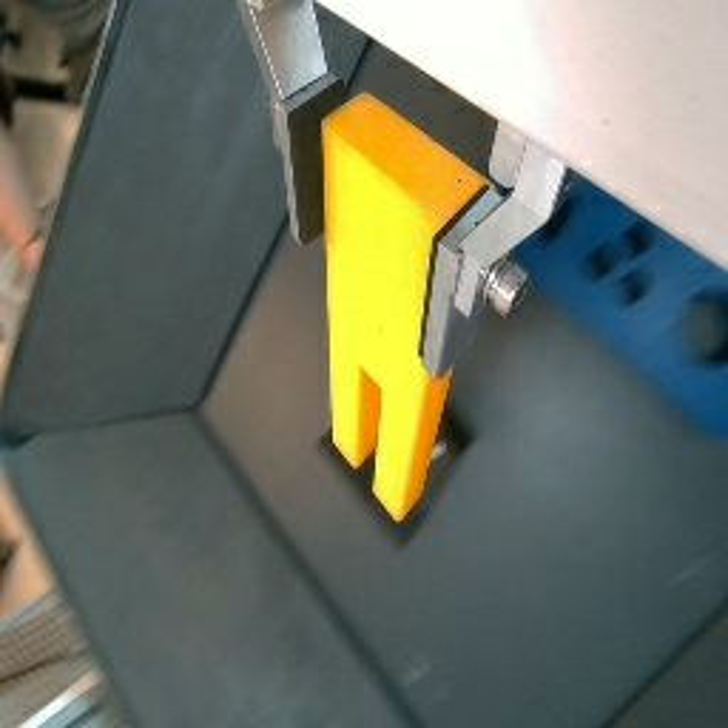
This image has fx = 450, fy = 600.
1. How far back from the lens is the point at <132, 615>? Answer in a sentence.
Looking through the camera, the point at <132, 615> is about 48.6 centimetres away.
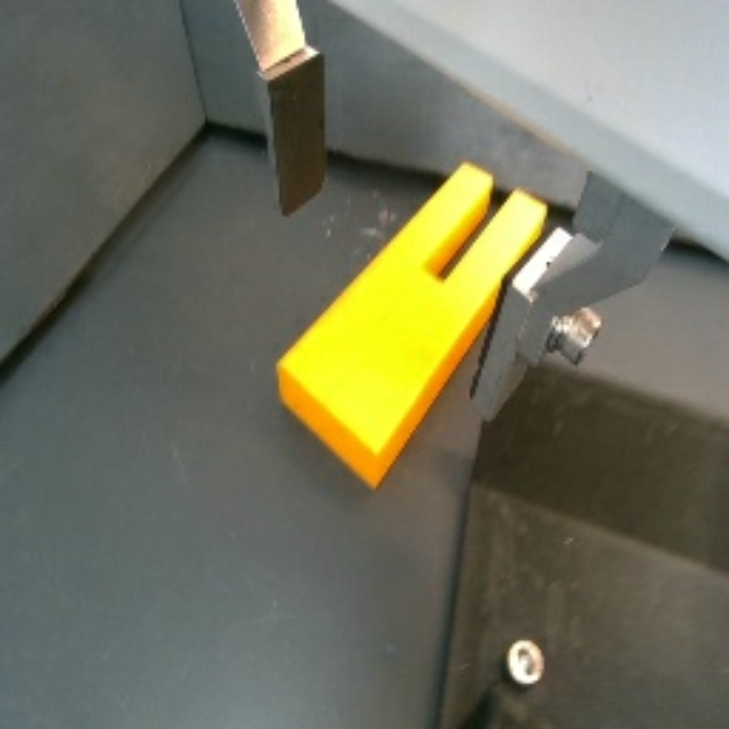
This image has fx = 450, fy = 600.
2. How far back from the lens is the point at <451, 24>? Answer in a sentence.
Looking through the camera, the point at <451, 24> is about 7.5 centimetres away.
